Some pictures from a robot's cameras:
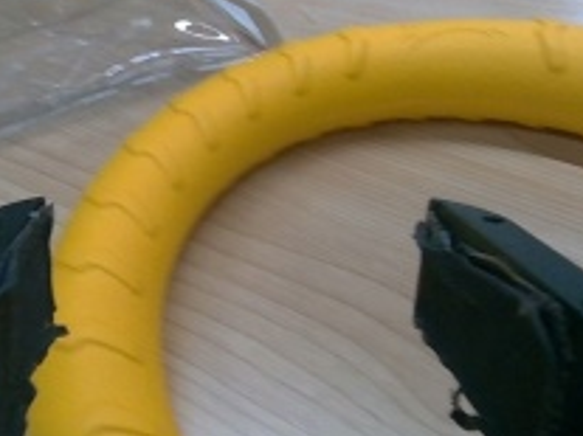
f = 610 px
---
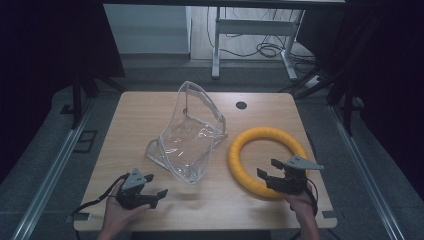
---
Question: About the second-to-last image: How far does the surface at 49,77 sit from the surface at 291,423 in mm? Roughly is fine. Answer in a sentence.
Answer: It comes to 221 millimeters.

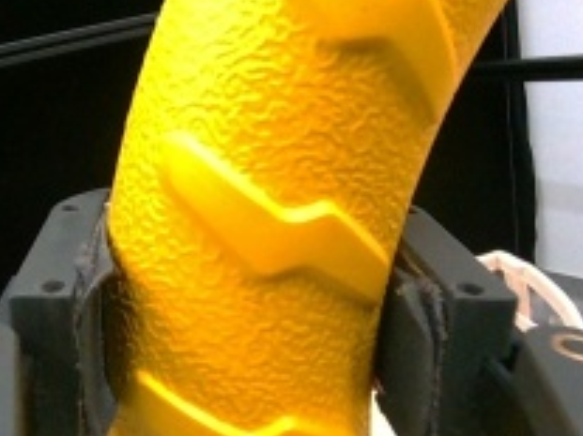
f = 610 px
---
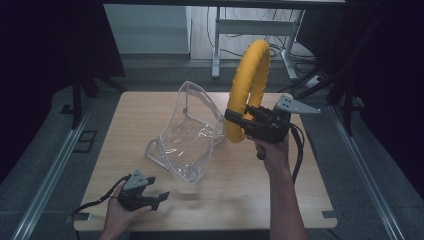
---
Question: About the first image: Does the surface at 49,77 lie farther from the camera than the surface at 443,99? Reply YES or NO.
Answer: YES

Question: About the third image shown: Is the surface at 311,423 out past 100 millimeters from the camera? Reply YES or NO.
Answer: NO

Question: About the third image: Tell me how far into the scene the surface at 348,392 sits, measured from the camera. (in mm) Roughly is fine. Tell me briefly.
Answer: Maybe 87 millimeters.

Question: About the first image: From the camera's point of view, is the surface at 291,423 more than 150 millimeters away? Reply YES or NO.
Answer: YES

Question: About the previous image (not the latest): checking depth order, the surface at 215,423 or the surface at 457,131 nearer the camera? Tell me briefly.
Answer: The surface at 215,423, I think.

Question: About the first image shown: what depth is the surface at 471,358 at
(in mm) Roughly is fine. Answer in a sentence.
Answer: That's 90 millimeters.

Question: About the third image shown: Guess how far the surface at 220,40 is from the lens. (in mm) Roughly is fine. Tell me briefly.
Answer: Estimated at 72 millimeters.

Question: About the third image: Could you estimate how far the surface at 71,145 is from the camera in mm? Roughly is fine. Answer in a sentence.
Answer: It's 1176 millimeters away.

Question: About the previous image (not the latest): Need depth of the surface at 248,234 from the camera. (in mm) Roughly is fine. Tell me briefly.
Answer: Around 75 millimeters.

